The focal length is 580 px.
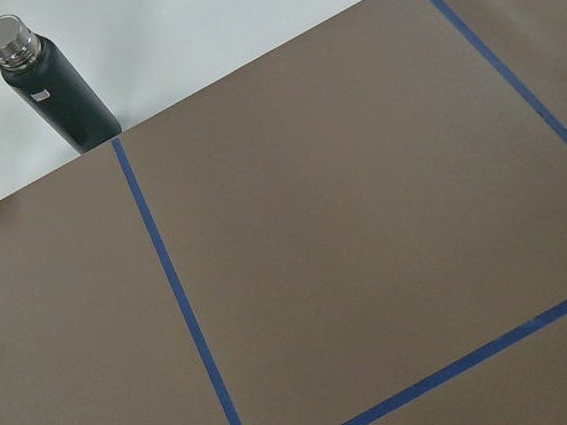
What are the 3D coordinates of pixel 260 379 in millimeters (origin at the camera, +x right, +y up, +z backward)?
(-21, -152, -530)

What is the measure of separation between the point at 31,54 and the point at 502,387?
57.5cm

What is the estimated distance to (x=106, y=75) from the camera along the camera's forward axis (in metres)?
0.850

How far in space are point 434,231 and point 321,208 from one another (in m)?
0.111

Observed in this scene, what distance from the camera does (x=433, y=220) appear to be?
0.559 m

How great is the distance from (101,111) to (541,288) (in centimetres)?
54.7

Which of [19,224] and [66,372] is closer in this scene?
[66,372]

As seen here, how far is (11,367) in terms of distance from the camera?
0.580 meters

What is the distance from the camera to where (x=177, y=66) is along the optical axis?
83.0cm

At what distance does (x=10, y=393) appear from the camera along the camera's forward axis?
569 mm

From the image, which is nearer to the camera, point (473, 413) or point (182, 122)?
point (473, 413)

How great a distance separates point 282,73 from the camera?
0.662 meters

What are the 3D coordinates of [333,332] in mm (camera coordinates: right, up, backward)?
(46, -110, -535)

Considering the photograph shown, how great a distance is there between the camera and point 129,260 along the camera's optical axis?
603 mm

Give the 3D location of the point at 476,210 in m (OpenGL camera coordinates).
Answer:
(0.182, 0.002, -0.555)

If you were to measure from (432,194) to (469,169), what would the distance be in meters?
0.044

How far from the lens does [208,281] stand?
57.8 centimetres

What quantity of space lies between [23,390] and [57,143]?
0.377 meters

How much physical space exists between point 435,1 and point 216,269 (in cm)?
38.8

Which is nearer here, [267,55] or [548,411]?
[548,411]

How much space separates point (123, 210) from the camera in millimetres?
629

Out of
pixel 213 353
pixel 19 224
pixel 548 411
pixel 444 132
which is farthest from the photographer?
pixel 19 224

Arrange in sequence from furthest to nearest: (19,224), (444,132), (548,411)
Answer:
1. (19,224)
2. (444,132)
3. (548,411)
